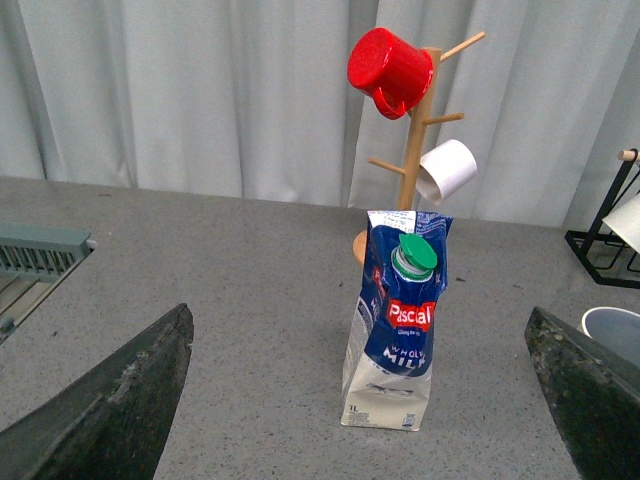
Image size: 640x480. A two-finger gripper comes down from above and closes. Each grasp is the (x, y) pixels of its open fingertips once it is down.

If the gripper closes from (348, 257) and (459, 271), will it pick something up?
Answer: Yes

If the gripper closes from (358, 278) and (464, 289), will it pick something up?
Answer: Yes

